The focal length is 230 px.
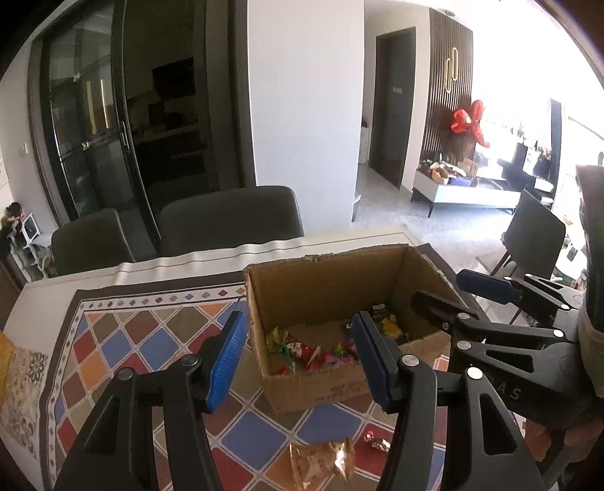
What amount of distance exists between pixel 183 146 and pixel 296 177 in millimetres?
2177

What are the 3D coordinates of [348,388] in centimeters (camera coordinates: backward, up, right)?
(-22.7, -14.7, 5.5)

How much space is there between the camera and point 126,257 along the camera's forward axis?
591mm

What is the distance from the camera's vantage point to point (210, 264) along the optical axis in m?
0.505

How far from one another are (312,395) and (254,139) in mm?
1151

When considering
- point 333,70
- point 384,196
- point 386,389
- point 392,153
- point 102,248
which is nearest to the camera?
point 386,389

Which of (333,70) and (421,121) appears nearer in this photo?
(333,70)

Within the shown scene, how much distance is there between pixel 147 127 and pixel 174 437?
354.3cm

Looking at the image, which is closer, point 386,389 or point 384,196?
point 386,389

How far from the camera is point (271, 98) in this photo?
3.072ft

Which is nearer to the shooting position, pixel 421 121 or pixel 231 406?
pixel 231 406

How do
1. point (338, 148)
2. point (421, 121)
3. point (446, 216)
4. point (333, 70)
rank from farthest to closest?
point (446, 216) → point (421, 121) → point (338, 148) → point (333, 70)

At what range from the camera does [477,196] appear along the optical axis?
6.571 feet

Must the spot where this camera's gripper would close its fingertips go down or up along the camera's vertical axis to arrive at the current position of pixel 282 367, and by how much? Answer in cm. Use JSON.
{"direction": "down", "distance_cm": 12.4}

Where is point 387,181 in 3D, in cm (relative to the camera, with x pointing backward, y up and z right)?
(-280.7, 99.9, 117.4)

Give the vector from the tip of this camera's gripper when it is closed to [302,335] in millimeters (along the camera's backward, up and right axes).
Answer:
(-224, -89, 6)

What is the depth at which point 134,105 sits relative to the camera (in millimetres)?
2026

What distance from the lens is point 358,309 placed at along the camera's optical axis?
0.374m

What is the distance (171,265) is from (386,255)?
0.471 m

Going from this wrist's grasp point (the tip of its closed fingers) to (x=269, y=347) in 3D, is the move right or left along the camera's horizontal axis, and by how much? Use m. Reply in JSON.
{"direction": "left", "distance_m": 0.044}

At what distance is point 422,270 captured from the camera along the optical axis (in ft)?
0.943

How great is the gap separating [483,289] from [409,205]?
2466 millimetres

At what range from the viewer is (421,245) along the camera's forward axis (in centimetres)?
54.8

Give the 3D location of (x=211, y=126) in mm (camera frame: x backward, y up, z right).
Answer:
(-1149, 773, -516)

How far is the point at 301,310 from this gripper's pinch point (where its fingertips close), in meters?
0.217

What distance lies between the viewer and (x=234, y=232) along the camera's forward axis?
0.563 m

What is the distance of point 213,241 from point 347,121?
99.0cm
